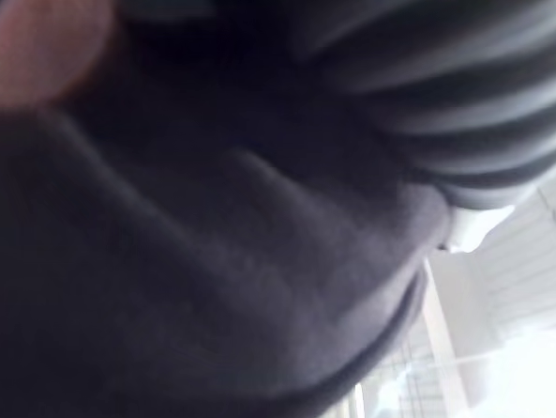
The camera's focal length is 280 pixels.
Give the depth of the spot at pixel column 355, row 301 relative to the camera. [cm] Looks like 6.8 centimetres.
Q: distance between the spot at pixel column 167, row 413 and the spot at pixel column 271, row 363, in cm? Somewhere around 2.2 centimetres.
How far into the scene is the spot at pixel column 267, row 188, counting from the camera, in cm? Somewhere near 6.7 centimetres.
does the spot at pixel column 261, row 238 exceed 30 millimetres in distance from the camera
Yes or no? yes
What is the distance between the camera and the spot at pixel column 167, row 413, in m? It's roughly 0.054 metres from the lens.
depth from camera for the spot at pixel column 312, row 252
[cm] Depth: 6.7 centimetres.
